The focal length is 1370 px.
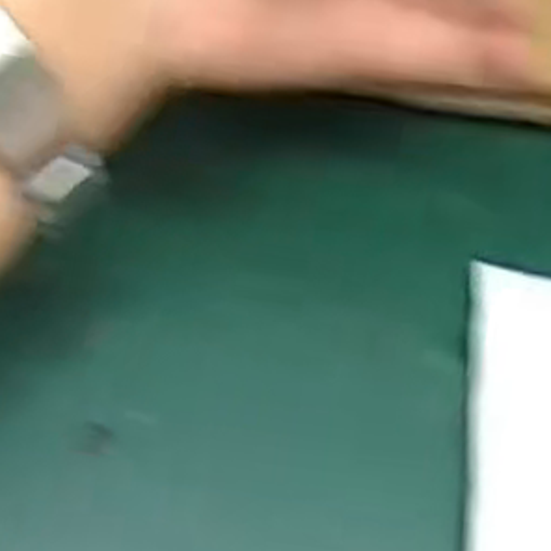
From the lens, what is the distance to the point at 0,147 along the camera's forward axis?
1.041 ft

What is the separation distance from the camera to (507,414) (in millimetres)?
396

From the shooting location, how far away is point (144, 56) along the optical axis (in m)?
0.328

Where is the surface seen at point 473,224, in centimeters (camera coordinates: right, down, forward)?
(6.0, -1.6, 42.4)

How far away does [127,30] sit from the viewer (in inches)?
12.68

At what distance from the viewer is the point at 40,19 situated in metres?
0.313

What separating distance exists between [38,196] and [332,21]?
9.7cm

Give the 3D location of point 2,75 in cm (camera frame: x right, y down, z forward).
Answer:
(-6.3, -4.6, 31.2)

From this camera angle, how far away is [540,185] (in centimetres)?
43.3

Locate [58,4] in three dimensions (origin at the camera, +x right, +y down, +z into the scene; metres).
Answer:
(-0.050, -0.063, 0.314)

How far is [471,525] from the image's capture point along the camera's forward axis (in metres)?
0.380

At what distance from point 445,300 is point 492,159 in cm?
5.0

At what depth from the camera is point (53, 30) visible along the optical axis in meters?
0.315

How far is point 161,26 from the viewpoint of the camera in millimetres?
326
